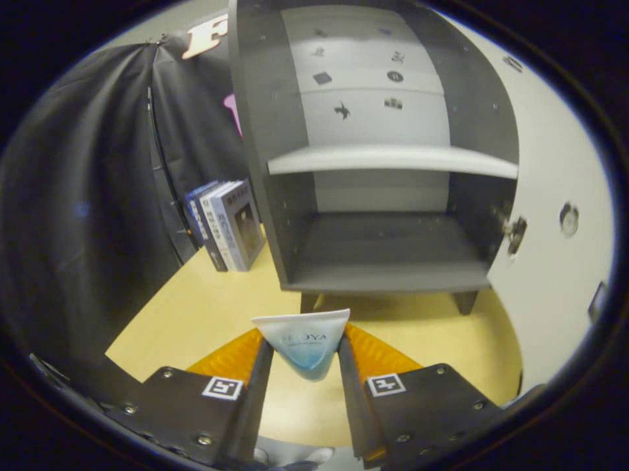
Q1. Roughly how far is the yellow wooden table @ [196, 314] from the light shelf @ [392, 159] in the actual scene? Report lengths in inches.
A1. 21 in

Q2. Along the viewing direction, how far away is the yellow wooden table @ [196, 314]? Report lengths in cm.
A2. 43 cm

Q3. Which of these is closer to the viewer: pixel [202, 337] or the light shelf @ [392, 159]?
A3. the light shelf @ [392, 159]

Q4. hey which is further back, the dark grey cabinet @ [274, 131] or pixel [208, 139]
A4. pixel [208, 139]

